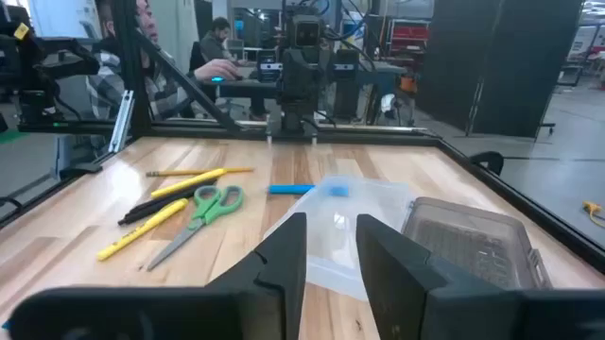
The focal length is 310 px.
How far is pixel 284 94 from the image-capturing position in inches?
27.23

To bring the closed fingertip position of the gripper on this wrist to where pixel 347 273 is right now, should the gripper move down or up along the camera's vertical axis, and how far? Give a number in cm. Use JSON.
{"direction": "down", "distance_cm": 7.7}

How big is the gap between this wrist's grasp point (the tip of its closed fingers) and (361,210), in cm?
35.8

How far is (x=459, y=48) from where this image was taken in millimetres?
3892

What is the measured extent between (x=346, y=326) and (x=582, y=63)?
6.420m

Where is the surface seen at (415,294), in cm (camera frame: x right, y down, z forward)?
(2.3, 2.5, 6.3)

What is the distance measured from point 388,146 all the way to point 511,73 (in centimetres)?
378.8

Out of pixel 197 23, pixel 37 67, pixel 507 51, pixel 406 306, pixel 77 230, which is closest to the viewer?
pixel 406 306

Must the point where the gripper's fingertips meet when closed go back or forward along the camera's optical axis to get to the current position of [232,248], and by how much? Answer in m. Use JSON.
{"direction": "forward", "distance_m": 0.256}

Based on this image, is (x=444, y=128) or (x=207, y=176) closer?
(x=207, y=176)

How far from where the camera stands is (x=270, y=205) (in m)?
0.464

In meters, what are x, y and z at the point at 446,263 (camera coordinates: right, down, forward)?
(0.032, 0.021, 0.069)

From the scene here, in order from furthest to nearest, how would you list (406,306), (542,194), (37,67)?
1. (542,194)
2. (37,67)
3. (406,306)

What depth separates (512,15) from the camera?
10.986 feet

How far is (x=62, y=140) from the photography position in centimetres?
73.7

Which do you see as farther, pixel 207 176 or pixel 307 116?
pixel 307 116

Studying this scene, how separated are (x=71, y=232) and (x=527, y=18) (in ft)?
14.536

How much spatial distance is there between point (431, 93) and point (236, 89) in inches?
158.84

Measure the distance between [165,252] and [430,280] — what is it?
1.149ft

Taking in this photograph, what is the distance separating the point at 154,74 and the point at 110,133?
178 mm

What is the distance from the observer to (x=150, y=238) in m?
0.374

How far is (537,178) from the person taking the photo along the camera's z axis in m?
2.987

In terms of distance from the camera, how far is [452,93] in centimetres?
409.5

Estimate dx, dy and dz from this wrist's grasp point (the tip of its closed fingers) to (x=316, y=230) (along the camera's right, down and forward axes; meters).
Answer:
(0.006, 0.059, 0.294)

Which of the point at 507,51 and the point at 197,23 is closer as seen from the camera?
the point at 507,51

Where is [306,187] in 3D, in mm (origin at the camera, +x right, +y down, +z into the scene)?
(5, 25, 504)

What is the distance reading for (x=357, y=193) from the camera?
0.483 metres
